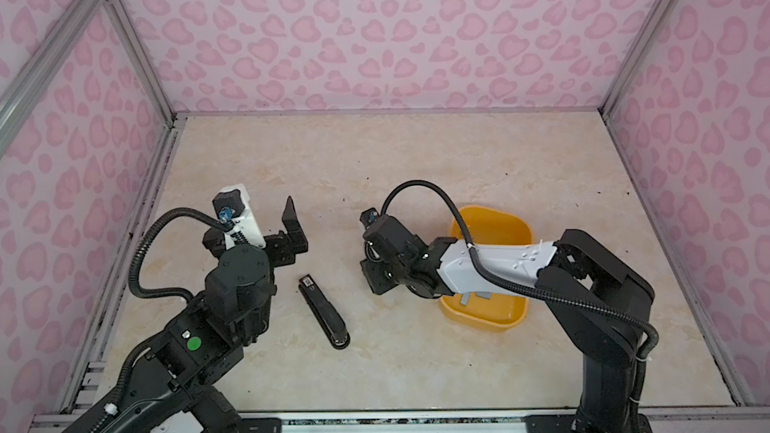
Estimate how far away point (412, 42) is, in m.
1.105
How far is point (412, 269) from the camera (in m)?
0.705
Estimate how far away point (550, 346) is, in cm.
85.3
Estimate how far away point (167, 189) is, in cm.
109.3
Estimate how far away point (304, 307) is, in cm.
89.3
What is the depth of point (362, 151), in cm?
115.5
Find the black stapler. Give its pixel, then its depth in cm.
(330, 320), 85.8 cm
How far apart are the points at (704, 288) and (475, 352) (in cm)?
51.5
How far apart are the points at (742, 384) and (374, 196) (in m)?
0.779
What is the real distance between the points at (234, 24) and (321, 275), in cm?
60.1
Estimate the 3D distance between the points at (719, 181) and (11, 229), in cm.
127.9
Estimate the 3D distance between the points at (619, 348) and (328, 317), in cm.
51.8
